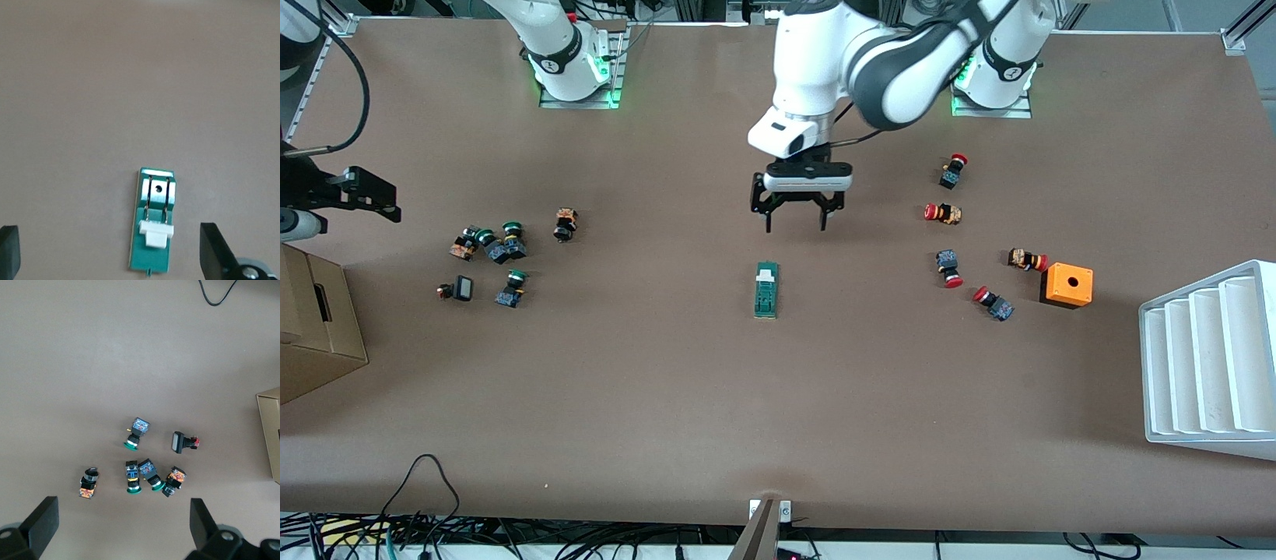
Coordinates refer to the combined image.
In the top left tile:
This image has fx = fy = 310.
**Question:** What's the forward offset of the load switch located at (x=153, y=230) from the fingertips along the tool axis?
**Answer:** 16.4 cm more.

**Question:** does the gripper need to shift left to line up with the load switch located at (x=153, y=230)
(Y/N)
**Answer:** N

